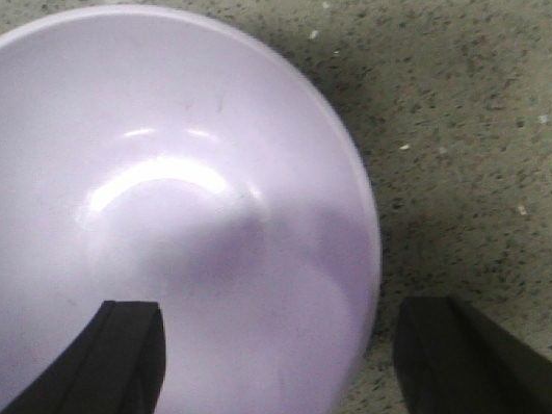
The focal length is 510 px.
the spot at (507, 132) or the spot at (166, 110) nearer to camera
The spot at (166, 110) is in front.
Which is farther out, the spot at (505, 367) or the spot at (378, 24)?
The spot at (378, 24) lies farther out.
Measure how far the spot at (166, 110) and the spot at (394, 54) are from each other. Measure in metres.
About 0.089 metres.
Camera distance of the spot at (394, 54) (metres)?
It's about 0.195 metres away.
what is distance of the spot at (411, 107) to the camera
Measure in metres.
That's 0.194 metres.
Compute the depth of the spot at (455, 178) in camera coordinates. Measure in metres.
The spot at (455, 178) sits about 0.193 metres away.
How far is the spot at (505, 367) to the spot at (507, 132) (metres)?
roughly 0.134 metres
